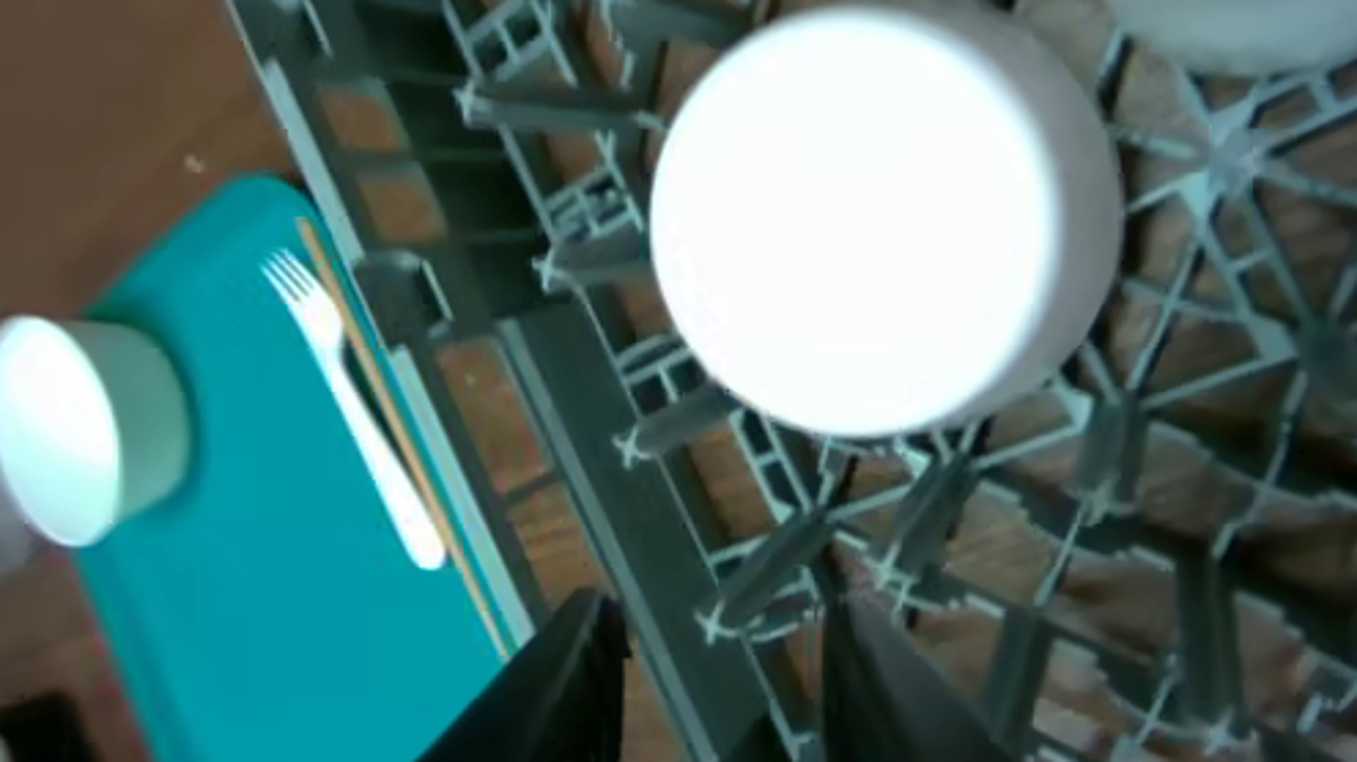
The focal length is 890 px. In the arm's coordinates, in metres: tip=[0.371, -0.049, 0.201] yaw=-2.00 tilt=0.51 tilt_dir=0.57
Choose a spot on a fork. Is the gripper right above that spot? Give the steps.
Fork: at (316, 313)
Going straight down, the gripper lands at: (939, 393)
Error right in the picture ≈ -0.299 m
Error up in the picture ≈ -0.018 m (measured parallel to the ground, though from here the point appears above the landing spot)
Picture right, in the arm's axes = (cos(yaw), sin(yaw)) = (cos(-2.00), sin(-2.00)) = (-0.416, -0.909)
Picture up, in the arm's axes = (-sin(yaw), cos(yaw)) = (0.909, -0.416)
Move = error right × picture right + error up × picture up = -0.299 × (-0.416, -0.909) + (-0.018) × (0.909, -0.416) = (0.108, 0.279) m
Goal = tip + move = (0.371, -0.049) + (0.108, 0.279) = (0.479, 0.230) m
Distance to move = √(0.108² + 0.279²) = 0.299 m
Lined up (within 0.02 m)? 0.299 ≥ 0.02, so no
